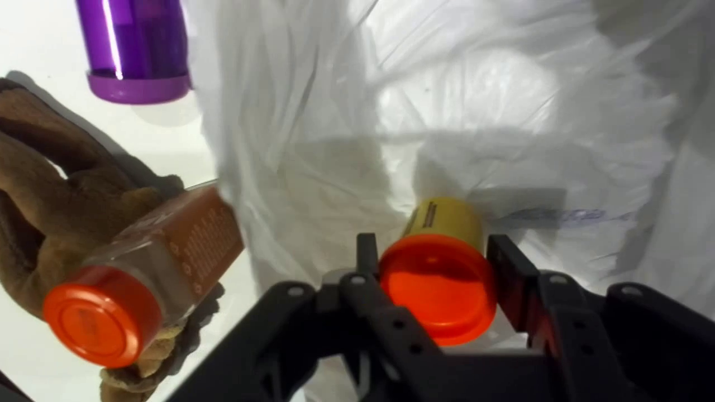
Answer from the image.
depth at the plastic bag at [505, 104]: 196 mm
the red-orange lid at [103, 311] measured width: 40 mm
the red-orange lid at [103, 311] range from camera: 161 mm
